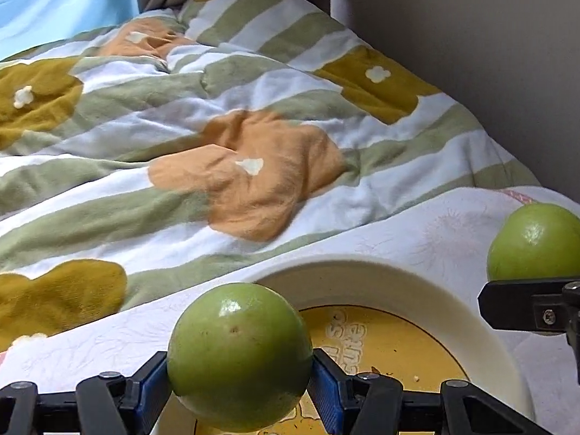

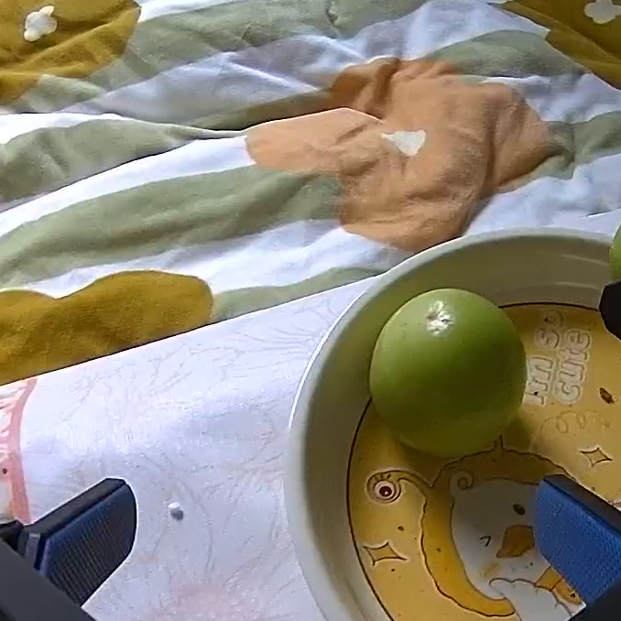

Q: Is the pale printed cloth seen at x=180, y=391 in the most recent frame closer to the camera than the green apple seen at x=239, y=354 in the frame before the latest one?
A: No.
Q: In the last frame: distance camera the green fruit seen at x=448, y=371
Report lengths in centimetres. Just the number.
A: 21.2
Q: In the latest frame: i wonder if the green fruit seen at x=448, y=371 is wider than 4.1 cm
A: Yes.
